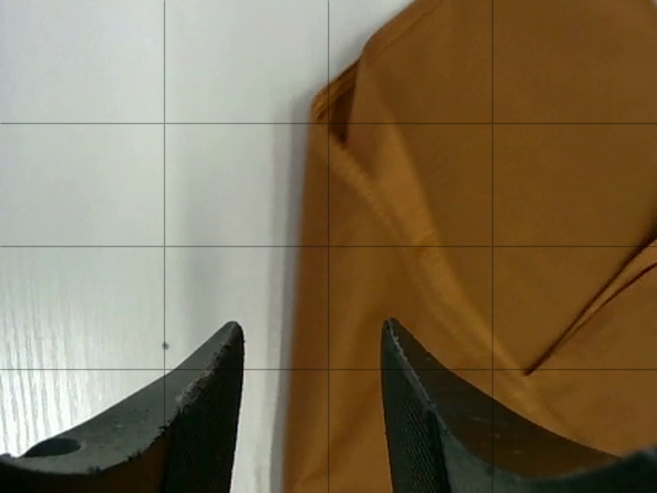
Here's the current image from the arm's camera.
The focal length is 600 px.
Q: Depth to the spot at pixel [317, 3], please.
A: 10.3 inches
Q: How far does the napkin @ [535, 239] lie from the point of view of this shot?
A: 11.0 inches
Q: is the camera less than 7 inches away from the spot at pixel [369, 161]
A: Nope
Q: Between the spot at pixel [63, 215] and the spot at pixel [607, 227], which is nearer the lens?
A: The spot at pixel [63, 215]
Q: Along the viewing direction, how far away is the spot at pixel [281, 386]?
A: 9.6 inches
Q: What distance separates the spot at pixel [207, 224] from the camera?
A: 9.5 inches
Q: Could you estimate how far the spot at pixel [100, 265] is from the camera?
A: 8.9 inches
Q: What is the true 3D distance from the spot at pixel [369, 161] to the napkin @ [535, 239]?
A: 3.5 inches
